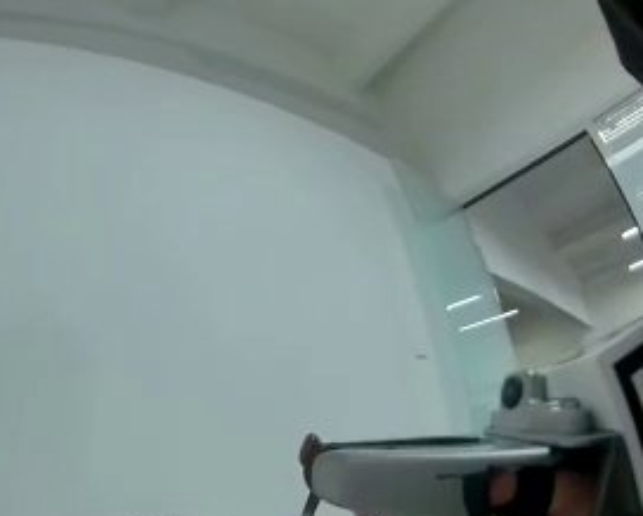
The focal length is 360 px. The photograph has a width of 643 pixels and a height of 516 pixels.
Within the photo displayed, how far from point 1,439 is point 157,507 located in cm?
35.4

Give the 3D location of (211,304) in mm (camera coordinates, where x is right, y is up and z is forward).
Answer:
(-270, -111, 877)

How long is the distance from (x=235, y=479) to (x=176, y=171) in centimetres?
86.5

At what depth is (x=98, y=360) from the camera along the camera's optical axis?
0.609 meters

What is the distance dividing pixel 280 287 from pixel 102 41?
4.025 feet

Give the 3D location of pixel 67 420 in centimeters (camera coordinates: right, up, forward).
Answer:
(-46.8, -30.1, 50.8)

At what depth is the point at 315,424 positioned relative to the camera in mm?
937

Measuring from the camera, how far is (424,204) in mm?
2114

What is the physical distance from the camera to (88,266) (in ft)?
2.274

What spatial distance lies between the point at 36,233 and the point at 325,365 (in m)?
0.859

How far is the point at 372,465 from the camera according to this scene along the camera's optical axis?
14.1cm

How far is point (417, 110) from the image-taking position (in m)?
2.520

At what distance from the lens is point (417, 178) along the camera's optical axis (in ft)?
7.328

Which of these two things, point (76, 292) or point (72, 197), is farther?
point (72, 197)

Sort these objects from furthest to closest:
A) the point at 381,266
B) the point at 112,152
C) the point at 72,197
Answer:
1. the point at 381,266
2. the point at 112,152
3. the point at 72,197

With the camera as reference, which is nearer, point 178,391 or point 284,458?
point 178,391

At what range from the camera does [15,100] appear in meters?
0.769
